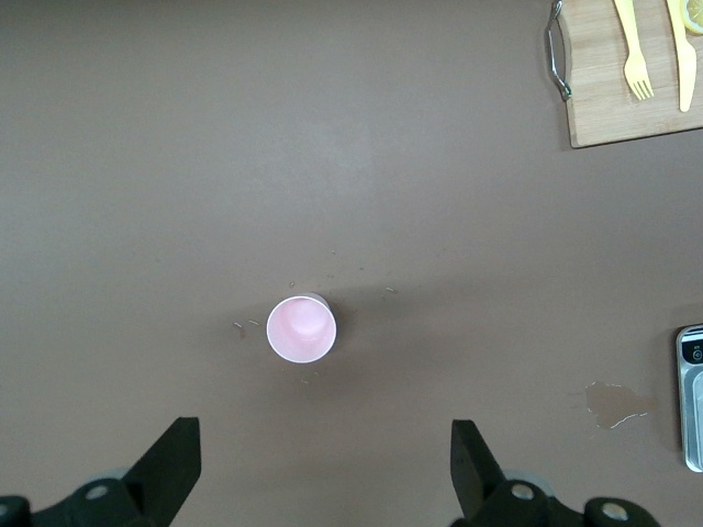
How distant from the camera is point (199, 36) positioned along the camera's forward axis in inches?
19.92

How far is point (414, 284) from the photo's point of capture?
55.1 centimetres

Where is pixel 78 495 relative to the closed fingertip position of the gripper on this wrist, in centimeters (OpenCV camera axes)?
(-5.7, -0.7, -6.1)

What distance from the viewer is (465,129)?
527mm

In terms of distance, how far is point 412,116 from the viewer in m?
0.524

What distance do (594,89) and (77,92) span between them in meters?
0.631

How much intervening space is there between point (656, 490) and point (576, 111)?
0.535 m

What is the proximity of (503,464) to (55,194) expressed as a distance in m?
0.687

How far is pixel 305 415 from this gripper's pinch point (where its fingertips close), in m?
0.432

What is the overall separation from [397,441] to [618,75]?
1.793ft

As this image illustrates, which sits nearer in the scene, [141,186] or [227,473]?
[141,186]

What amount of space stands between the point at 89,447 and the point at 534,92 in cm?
74.1

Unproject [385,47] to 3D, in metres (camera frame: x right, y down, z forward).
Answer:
(0.036, -0.267, 0.513)

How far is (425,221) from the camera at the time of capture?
1.775 feet

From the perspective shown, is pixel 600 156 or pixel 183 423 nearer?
pixel 183 423

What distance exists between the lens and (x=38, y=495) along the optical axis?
574mm

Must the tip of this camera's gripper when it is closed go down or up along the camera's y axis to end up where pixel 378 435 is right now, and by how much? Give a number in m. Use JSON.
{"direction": "down", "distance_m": 0.165}

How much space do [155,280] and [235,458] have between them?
262mm

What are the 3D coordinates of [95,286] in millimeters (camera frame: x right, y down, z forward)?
(-333, 23, 541)

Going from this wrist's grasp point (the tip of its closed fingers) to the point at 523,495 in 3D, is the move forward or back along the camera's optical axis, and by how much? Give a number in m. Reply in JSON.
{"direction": "back", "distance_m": 0.063}

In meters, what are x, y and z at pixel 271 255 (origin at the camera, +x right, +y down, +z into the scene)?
(-0.106, -0.017, 0.542)

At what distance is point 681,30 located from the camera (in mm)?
512

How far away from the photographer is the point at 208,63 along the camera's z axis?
51.0 cm

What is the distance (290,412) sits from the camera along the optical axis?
1.869ft
